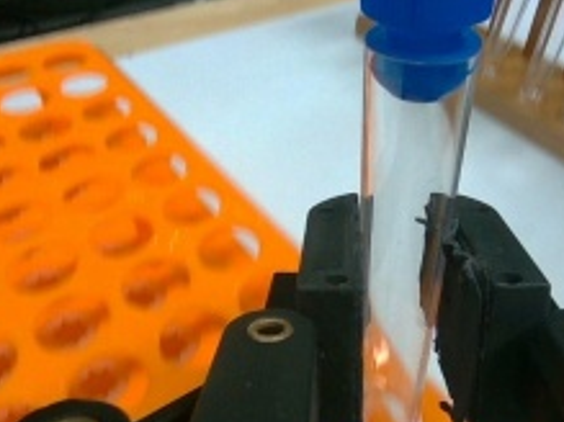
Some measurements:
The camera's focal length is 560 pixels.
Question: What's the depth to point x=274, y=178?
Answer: Approx. 0.268 m.

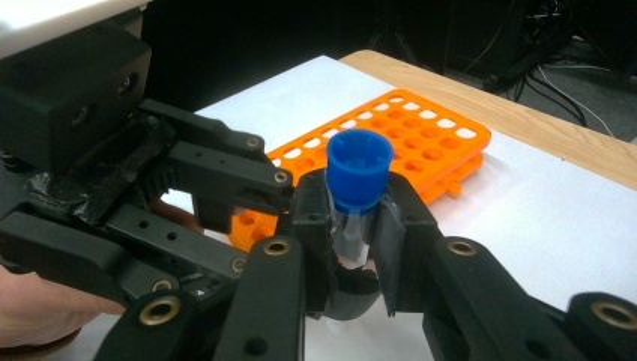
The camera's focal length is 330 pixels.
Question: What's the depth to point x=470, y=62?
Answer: Approx. 1.429 m.

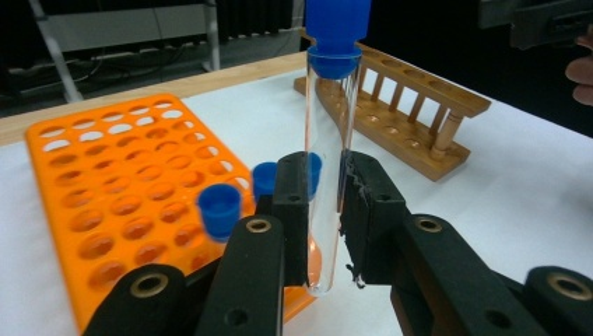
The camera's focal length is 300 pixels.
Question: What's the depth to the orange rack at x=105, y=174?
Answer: Approx. 0.213 m.

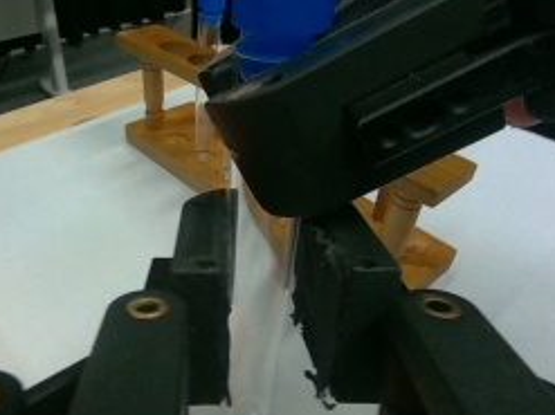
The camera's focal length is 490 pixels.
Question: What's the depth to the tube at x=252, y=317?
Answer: Approx. 0.086 m.

